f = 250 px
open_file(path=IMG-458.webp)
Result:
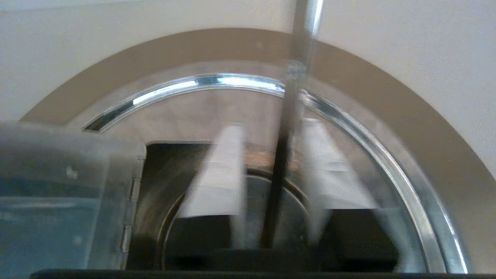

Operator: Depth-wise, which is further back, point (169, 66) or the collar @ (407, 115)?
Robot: point (169, 66)
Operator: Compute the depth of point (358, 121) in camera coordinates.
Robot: 14.5 cm
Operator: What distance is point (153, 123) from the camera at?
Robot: 16.0 cm
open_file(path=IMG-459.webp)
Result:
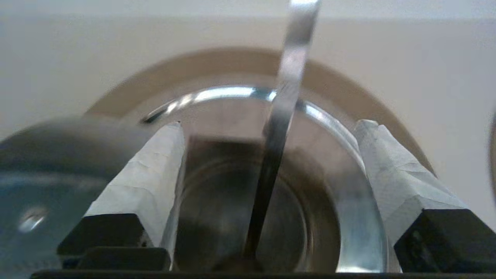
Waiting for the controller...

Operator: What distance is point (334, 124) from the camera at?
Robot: 19.8 cm
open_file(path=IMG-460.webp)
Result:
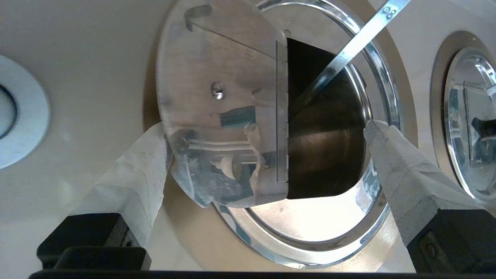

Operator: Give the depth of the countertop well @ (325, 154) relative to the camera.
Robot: 23.5 cm
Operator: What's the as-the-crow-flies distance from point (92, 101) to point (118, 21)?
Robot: 5.3 cm
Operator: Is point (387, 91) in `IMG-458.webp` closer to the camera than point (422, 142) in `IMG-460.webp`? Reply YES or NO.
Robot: YES
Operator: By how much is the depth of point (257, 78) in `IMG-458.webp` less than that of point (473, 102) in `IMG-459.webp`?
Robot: 5.2 cm
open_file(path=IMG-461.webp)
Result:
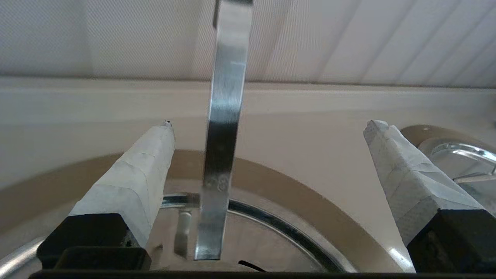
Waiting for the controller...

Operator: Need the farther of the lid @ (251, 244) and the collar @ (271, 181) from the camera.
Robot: the collar
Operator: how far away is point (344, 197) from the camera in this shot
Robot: 21.1 cm
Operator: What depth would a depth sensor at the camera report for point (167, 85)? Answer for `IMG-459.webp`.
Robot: 21.2 cm
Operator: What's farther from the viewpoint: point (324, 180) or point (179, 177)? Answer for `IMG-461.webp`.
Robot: point (324, 180)
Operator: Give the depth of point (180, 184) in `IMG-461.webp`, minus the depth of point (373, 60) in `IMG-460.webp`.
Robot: -9.9 cm
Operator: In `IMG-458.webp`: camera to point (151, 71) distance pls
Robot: 17.1 cm
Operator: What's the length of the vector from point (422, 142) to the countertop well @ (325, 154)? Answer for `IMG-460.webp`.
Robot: 17.4 cm
